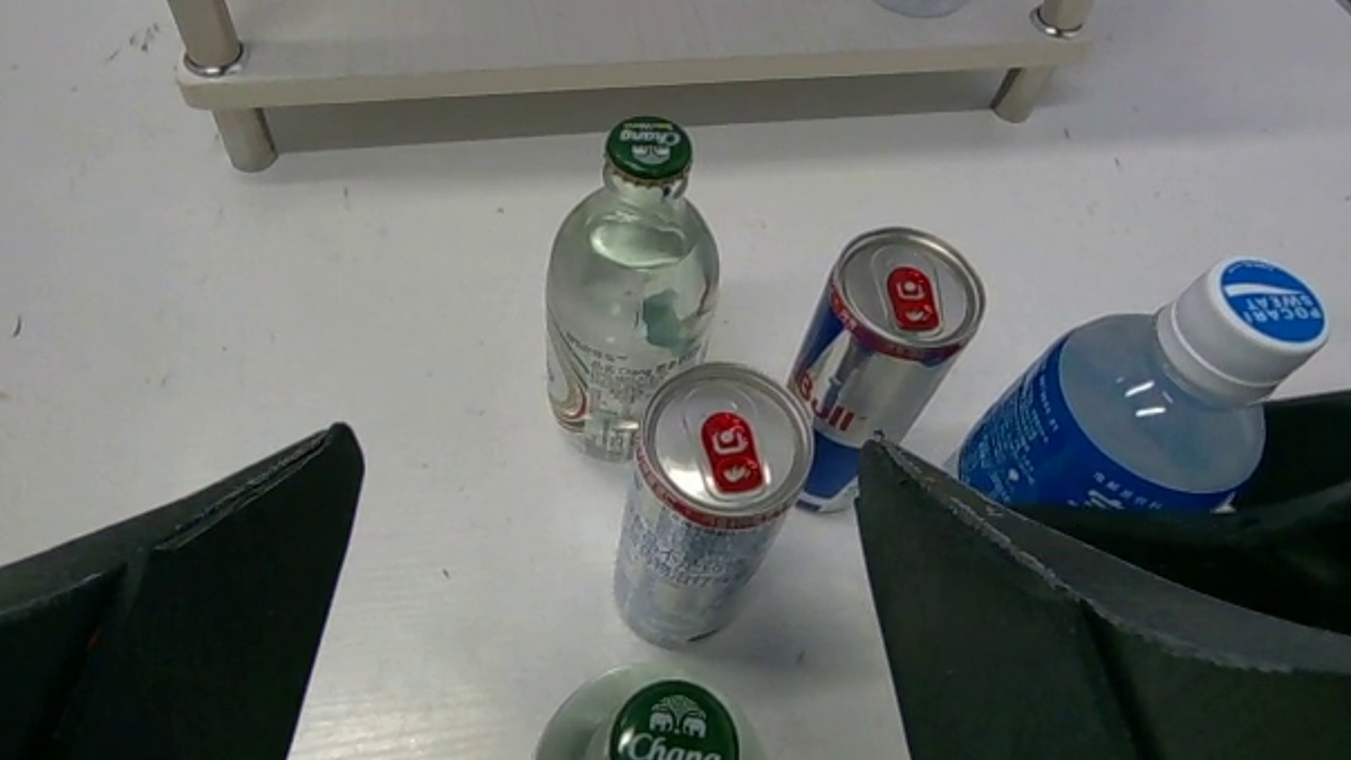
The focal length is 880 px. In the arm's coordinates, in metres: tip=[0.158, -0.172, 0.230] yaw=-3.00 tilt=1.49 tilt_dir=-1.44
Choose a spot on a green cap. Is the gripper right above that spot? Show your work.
Green cap: at (675, 738)
Spot straight below the gripper: (552, 731)
Offset right in the image ≈ 0.020 m
Offset up in the image ≈ -0.034 m
Image right, in the arm's axes = (cos(yaw), sin(yaw)) = (cos(-3.00), sin(-3.00)) = (-0.990, -0.141)
Image up, in the arm's axes = (-sin(yaw), cos(yaw)) = (0.141, -0.990)
Move = offset right × image right + offset up × image up = 0.020 × (-0.990, -0.141) + (-0.034) × (0.141, -0.990) = (-0.025, 0.031) m
Goal = tip + move = (0.158, -0.172) + (-0.025, 0.031) = (0.133, -0.141) m
Length of the move = √((-0.025)² + 0.031²) = 0.040 m
Lined up (within 0.02 m)? 0.040 ≥ 0.02, so no
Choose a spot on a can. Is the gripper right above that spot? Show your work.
Can: at (724, 436)
Spot straight below the gripper: (552, 731)
Offset right in the image ≈ 0.041 m
Offset up in the image ≈ 0.057 m
Image right, in the arm's axes = (cos(yaw), sin(yaw)) = (cos(-3.00), sin(-3.00)) = (-0.990, -0.141)
Image up, in the arm's axes = (-sin(yaw), cos(yaw)) = (0.141, -0.990)
Move = offset right × image right + offset up × image up = 0.041 × (-0.990, -0.141) + 0.057 × (0.141, -0.990) = (-0.033, -0.062) m
Goal = tip + move = (0.158, -0.172) + (-0.033, -0.062) = (0.125, -0.234) m
Length of the move = √((-0.033)² + (-0.062)²) = 0.070 m
Lined up (within 0.02 m)? 0.070 ≥ 0.02, so no
